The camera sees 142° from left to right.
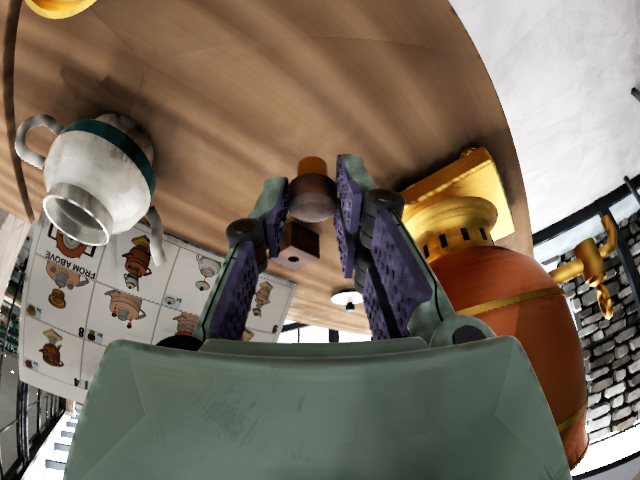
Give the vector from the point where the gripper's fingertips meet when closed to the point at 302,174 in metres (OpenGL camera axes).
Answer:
(-0.005, 0.017, -0.003)

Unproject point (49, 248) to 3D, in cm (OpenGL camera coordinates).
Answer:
(-34.4, -1.1, -19.8)

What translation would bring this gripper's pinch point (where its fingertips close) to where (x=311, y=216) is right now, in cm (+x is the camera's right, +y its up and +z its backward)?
(-0.1, -0.4, -0.9)

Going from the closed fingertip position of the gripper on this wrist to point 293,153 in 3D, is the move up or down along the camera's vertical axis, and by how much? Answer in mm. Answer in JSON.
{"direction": "up", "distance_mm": 58}

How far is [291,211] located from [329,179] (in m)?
0.03

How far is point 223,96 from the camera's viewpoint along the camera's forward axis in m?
0.16

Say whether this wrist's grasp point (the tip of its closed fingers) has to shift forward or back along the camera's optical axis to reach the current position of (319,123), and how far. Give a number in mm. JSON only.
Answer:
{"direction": "forward", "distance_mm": 60}

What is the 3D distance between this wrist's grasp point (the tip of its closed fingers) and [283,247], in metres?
0.16

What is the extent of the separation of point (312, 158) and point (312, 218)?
0.118ft

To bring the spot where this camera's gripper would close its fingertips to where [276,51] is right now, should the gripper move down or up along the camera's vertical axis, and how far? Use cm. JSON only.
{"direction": "up", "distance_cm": 10.7}

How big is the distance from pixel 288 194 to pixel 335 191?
0.03 metres

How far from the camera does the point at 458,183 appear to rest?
197 millimetres

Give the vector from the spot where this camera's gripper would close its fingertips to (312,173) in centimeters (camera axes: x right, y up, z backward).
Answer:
(0.0, 1.8, -0.2)

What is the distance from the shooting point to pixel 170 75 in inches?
5.51

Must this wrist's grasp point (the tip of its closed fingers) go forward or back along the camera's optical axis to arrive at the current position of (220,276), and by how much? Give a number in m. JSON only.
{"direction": "back", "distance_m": 0.049}

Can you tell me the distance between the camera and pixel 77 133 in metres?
0.12

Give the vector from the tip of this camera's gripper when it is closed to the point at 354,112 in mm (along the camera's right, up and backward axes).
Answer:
(30, 81, -51)

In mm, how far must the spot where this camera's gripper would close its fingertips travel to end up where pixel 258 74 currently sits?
108

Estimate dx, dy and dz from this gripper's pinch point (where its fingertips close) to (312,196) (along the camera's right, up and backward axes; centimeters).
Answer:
(0.0, 0.5, 0.2)

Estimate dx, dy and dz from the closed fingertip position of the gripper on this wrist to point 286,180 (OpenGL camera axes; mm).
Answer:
(-14, 15, -6)
